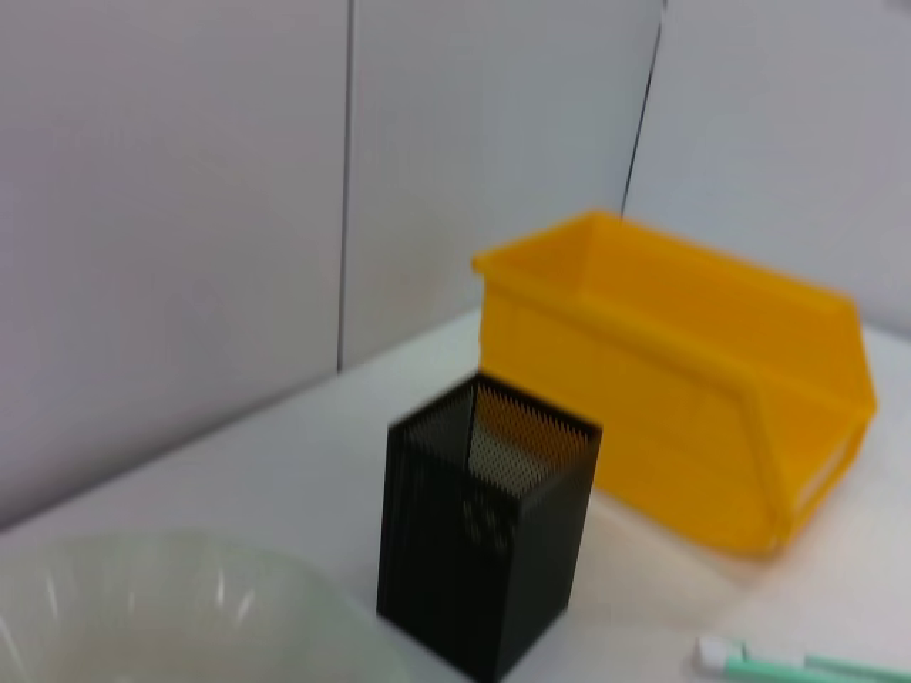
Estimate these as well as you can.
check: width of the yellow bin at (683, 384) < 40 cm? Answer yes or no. yes
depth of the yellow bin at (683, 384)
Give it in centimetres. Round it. 47 cm
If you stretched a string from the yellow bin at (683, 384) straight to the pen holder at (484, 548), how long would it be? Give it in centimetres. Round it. 16 cm
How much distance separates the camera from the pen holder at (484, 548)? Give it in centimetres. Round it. 37 cm
